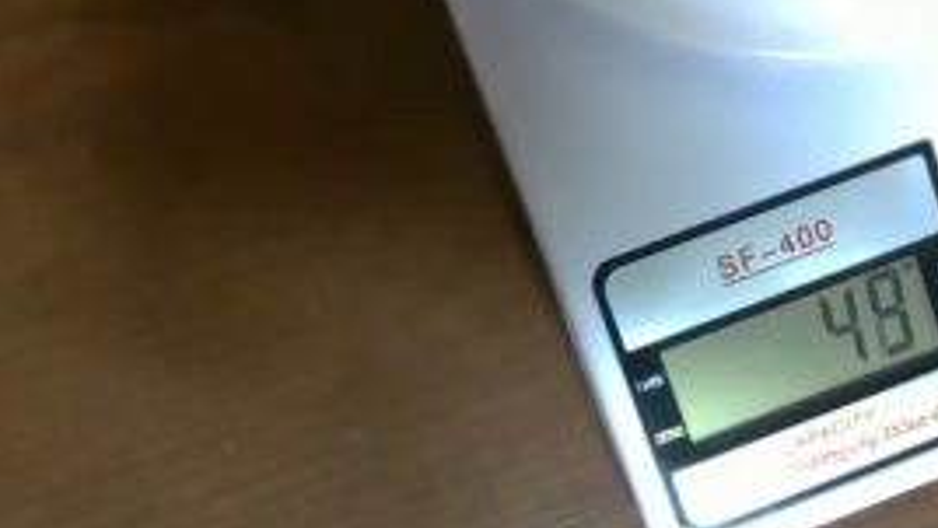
Question: In a horizontally flipped print of this photo, which half, left or right, should you tell a friend to check for the part of the scale @ x=932, y=176?
Answer: left

Question: Would a gripper entering from the right border of the photo reach the display sooner than one entering from the left border?
Answer: yes

Question: Swinging the camera right or left would put the display closer to the centre of view. Which is it?
Answer: right

